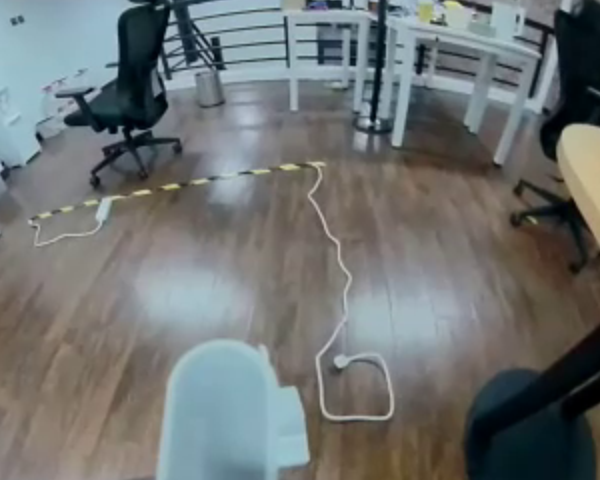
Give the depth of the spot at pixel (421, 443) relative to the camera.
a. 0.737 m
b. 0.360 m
a. 0.737 m

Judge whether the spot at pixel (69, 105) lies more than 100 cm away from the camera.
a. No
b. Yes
b. Yes

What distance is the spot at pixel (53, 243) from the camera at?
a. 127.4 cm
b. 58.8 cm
a. 127.4 cm

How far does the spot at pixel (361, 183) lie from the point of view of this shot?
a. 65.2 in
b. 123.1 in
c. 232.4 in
a. 65.2 in

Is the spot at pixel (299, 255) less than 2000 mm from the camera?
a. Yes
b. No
a. Yes

